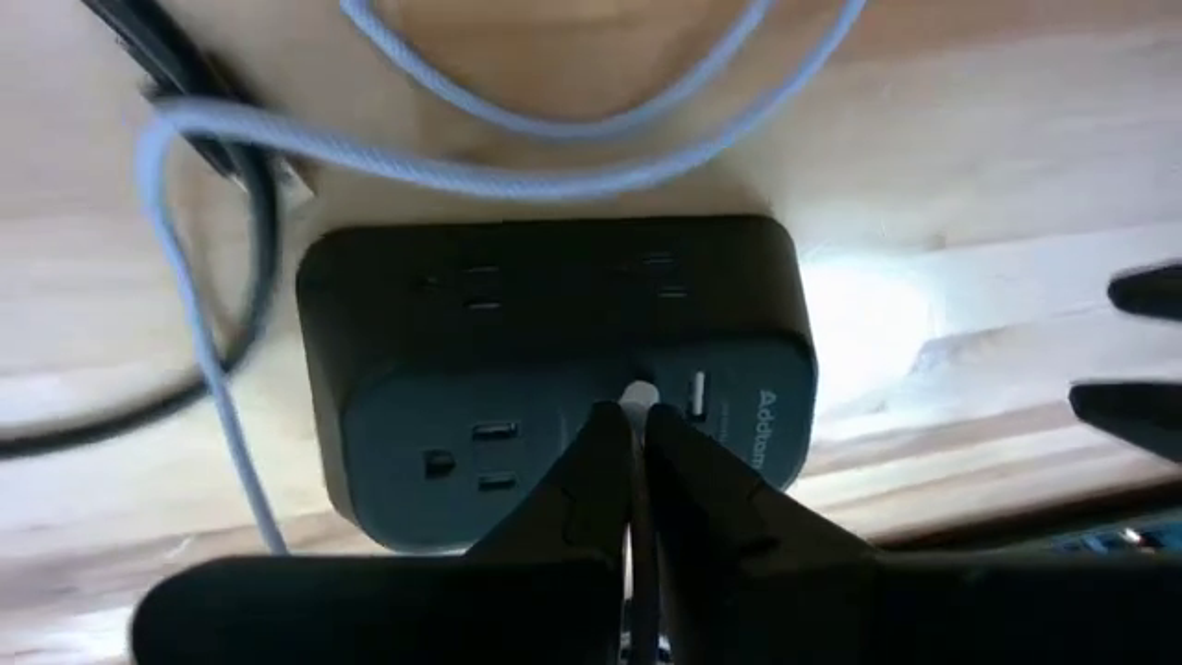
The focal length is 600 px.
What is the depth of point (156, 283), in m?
0.150
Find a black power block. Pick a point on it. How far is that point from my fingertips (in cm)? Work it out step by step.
Where the fingertips would meet: pixel (647, 432), depth ≈ 10.9 cm
Black power block: pixel (486, 326), depth ≈ 13.6 cm
Forward = object depth - fingertip depth = 13.6 - 10.9 = 2.7 cm
Right of the fingertips ≈ -3.4 cm
Down from the fingertips ≈ -1.9 cm
Total distance = √(forward² + right² + down²) = √(2.7² + (-3.4)² + (-1.9)²) = 4.7 cm
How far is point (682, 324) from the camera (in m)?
0.142
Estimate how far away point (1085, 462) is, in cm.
36.0
